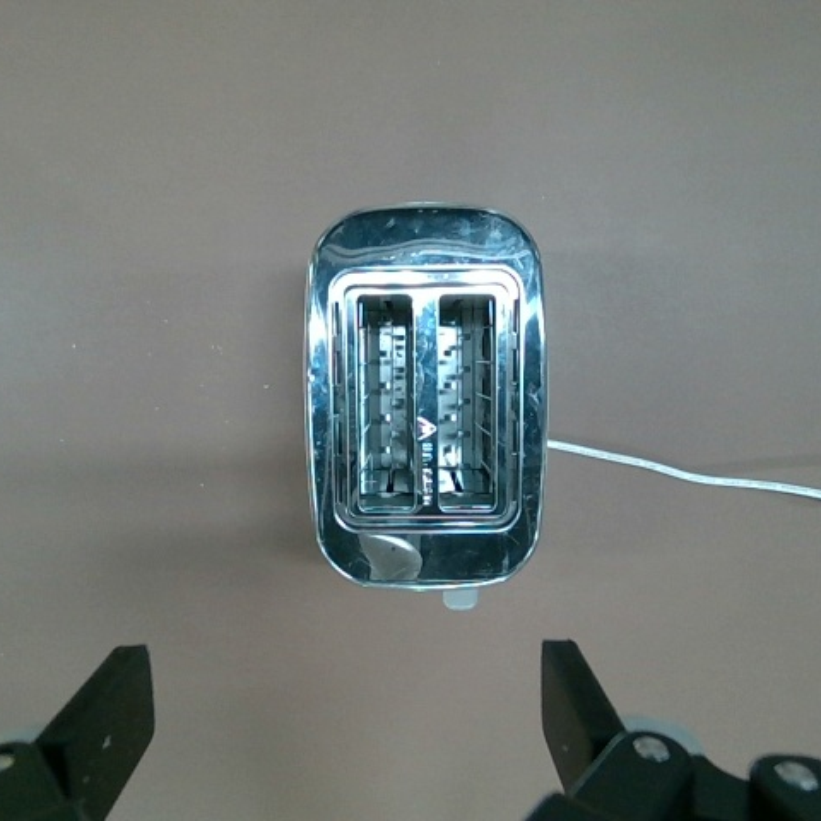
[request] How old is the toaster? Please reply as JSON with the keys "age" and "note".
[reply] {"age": null, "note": "The photo can't show how old the toaster is."}
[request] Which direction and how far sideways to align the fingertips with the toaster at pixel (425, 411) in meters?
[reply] 0.04 right
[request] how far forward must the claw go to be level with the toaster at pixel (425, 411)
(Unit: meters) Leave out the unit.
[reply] 0.27
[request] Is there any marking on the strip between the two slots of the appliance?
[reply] Yes, there is a small triangular, A-like logo with some lettering running along the strip below it.
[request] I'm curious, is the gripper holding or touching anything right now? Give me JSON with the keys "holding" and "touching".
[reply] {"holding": null, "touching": null}
